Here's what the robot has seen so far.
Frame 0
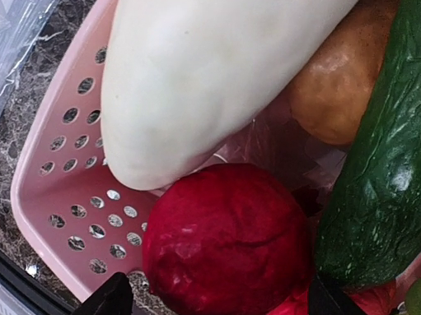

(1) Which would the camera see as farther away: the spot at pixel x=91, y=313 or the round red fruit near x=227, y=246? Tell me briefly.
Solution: The round red fruit near x=227, y=246 is the farther one.
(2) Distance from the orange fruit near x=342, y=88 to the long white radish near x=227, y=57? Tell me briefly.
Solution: They're about 52 mm apart.
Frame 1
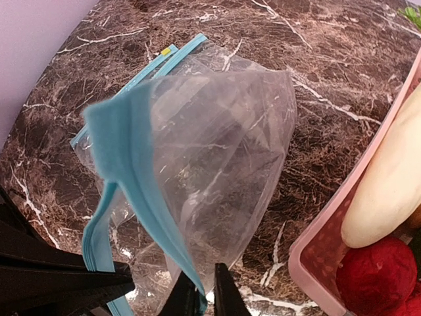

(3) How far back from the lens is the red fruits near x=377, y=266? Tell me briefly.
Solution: It's 122 mm away.
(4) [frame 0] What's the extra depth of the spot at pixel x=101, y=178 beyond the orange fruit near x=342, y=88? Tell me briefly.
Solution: by 64 mm
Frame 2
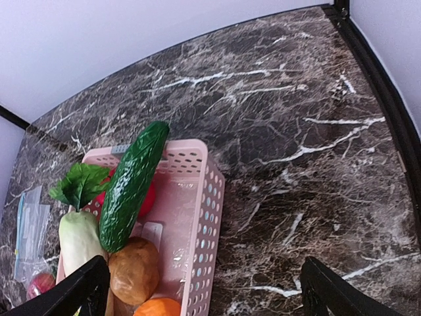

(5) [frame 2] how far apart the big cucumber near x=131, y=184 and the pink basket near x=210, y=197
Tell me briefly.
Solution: Roughly 85 mm.
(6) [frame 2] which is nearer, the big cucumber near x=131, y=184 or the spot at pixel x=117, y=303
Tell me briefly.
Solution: The big cucumber near x=131, y=184 is closest.
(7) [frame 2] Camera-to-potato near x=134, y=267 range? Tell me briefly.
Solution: I'd estimate 239 mm.
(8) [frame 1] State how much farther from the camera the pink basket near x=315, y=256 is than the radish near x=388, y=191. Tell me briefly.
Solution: About 42 mm.
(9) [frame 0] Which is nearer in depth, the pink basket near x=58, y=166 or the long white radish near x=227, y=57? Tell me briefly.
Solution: The long white radish is nearer the lens.
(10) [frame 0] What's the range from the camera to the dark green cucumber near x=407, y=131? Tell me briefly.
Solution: 65 mm or so.
